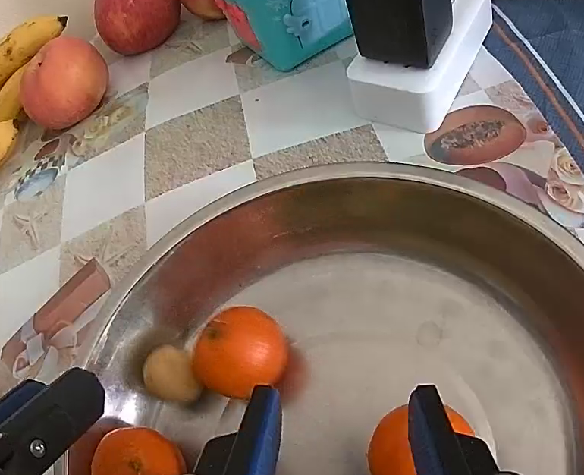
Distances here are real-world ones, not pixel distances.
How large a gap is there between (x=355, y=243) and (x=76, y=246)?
0.563 ft

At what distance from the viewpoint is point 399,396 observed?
0.169 meters

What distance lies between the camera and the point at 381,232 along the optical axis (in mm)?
192

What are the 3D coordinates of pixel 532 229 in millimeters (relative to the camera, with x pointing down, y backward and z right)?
(-4, -152, 86)

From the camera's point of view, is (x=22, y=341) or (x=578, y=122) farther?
(x=22, y=341)

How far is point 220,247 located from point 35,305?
0.462ft

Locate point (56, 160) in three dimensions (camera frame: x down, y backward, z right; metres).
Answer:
(-0.060, -0.314, -0.176)

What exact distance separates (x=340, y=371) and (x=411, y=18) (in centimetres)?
15.4

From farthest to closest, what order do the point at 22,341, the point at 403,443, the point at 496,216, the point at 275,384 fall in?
the point at 22,341, the point at 275,384, the point at 496,216, the point at 403,443

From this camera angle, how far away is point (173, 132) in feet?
0.927

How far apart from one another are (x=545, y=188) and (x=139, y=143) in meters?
0.238

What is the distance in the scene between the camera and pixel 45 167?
1.033ft

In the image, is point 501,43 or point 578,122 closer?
point 578,122

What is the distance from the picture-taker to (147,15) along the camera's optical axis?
323mm

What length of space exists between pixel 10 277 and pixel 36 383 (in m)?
0.144

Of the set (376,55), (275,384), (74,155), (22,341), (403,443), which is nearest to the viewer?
(403,443)

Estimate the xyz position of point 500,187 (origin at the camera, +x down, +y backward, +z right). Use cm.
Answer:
(-2.5, -20.0, 9.6)

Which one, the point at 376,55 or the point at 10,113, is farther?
the point at 10,113

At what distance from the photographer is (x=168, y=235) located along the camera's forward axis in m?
0.199

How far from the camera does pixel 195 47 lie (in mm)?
333

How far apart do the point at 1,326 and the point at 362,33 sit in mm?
271

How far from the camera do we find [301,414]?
177 millimetres

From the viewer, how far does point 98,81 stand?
1.035 ft
